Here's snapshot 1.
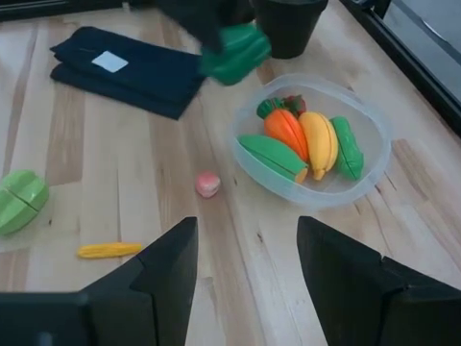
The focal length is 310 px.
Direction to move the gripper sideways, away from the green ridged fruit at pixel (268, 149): left.
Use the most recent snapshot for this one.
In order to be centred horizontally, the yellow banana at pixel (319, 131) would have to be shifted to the left.
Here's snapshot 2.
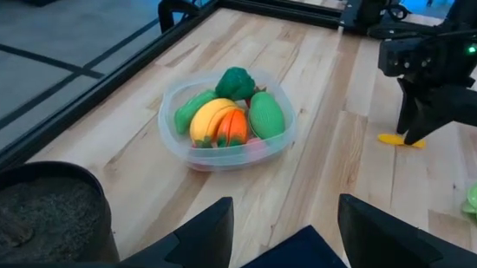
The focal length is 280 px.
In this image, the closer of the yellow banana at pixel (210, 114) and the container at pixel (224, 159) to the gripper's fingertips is the container.
